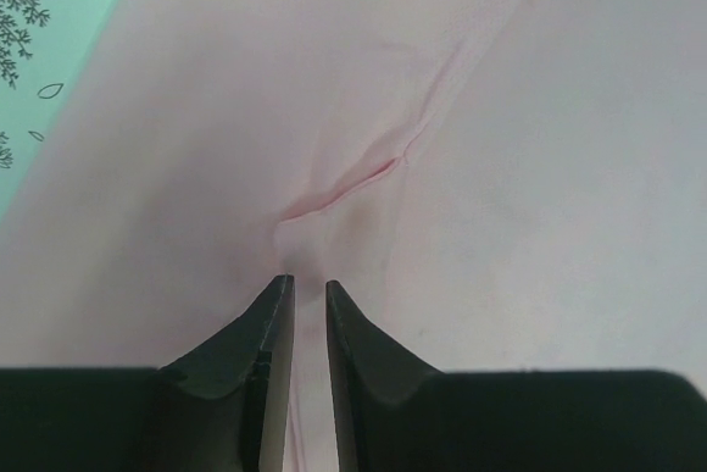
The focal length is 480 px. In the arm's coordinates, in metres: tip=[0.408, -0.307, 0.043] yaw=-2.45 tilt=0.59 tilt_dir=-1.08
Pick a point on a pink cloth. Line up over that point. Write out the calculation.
Pink cloth: pixel (455, 125)
Where the gripper would land: (298, 259)
Offset right in the image: about 0.054 m
Offset up in the image: about 0.048 m
Image right, in the arm's axes = (cos(yaw), sin(yaw)) = (cos(-2.45), sin(-2.45)) = (-0.770, -0.638)
Image up, in the arm's axes = (-sin(yaw), cos(yaw)) = (0.638, -0.770)
Move = offset right * image right + offset up * image up = 0.054 * (-0.770, -0.638) + 0.048 * (0.638, -0.770) = (-0.011, -0.071) m
New position = tip + move = (0.408, -0.307) + (-0.011, -0.071) = (0.397, -0.378) m
Length of the move = sqrt((-0.011)^2 + (-0.071)^2) = 0.072 m
Lined up to begin with (within 0.02 m)? 0.072 >= 0.02, so no
